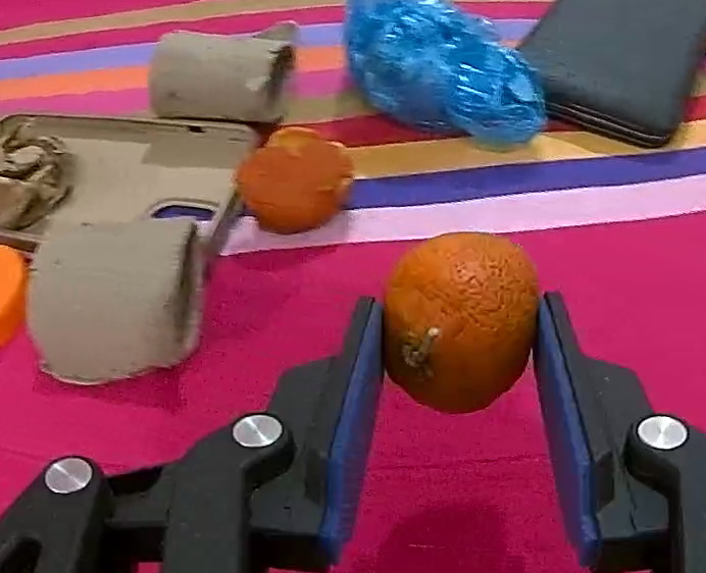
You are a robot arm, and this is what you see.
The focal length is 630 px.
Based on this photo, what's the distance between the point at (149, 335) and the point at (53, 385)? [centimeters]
4.6 cm
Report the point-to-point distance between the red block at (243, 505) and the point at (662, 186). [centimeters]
no red block in view
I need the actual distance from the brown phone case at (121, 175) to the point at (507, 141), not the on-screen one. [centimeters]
15.6 cm
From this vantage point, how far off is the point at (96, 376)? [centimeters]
18.1 cm
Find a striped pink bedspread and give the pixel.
(662, 328)
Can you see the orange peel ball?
yes
